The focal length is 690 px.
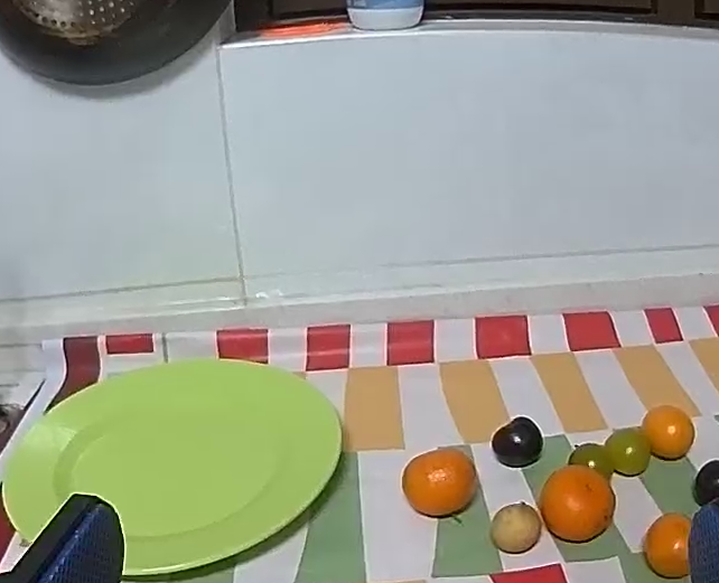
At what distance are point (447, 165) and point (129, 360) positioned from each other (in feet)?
0.985

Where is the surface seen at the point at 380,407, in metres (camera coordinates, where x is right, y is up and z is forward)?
(0.014, -0.081, 0.475)

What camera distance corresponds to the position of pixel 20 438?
1.503 feet

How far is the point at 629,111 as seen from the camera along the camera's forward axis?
0.509m

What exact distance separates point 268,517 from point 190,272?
0.829 feet

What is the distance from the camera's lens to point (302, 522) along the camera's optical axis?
0.372 meters

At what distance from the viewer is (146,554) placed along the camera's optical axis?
333 mm

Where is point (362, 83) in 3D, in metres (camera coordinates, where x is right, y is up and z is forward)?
(0.001, 0.154, 0.495)

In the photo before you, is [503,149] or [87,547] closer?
[87,547]

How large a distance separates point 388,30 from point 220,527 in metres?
0.365

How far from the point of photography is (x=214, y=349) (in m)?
0.544

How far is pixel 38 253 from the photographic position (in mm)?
536

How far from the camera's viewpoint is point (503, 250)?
1.811 feet

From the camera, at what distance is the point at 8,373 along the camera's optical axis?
21.67 inches

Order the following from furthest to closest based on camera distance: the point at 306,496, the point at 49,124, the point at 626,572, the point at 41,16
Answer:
the point at 49,124 → the point at 41,16 → the point at 306,496 → the point at 626,572

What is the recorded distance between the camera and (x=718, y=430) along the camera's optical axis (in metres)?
0.412

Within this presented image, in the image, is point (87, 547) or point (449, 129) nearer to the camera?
point (87, 547)

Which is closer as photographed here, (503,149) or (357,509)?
(357,509)

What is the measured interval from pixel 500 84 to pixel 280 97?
0.165 meters

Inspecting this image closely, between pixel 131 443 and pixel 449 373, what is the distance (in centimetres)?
23.7

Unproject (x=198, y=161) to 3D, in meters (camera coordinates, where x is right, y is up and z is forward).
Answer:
(-0.124, 0.099, 0.513)

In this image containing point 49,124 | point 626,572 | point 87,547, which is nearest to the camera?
point 87,547

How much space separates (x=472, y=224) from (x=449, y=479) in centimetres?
24.6
